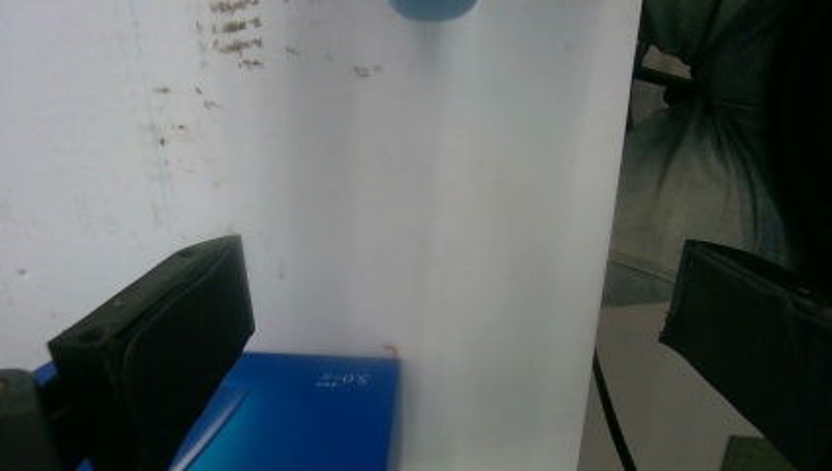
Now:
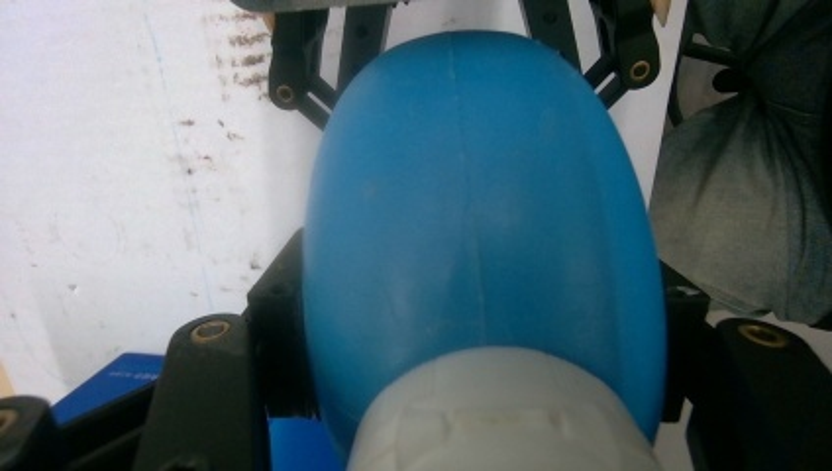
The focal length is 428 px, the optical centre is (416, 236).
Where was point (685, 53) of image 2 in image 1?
[638, 77]
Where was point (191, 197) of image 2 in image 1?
[162, 169]
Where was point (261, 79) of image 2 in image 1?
[242, 46]
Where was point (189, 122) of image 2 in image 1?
[164, 90]
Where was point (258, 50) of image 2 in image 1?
[240, 16]
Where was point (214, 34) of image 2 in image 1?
[196, 1]
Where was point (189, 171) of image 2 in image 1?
[161, 141]
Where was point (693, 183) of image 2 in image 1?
[654, 174]
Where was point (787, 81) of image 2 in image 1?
[730, 80]
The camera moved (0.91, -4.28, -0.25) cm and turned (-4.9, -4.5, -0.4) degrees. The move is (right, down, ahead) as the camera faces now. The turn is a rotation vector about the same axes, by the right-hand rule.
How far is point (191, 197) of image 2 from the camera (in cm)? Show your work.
Match in image 1: (162, 169)
Lens distortion: small
Corrected for the turn = (162, 169) rotated by (4.9, 4.5, 0.4) degrees = (202, 133)
Parallax in y = 133 - 197 = -64 px
Pixels from centre = 133 - 236 = -103 px
Depth = (focal length * move down - pixels from centre * move ahead) / parallax = (428 * (-4.28) - (-103) * (-0.25)) / (-64) = (-1831.84 - 25.75) / (-64) = -1857.59 / (-64) = 29.0 cm
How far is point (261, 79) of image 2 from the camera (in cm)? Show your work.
Match in image 1: (242, 46)
Lens distortion: small
Corrected for the turn = (242, 46) rotated by (4.9, 4.5, 0.4) degrees = (275, 6)
Parallax in y = 6 - 79 = -73 px
Pixels from centre = 6 - 236 = -230 px
Depth = (focal length * move down - pixels from centre * move ahead) / parallax = (428 * (-4.28) - (-230) * (-0.25)) / (-73) = (-1831.84 - 57.5) / (-73) = -1889.34 / (-73) = 25.9 cm
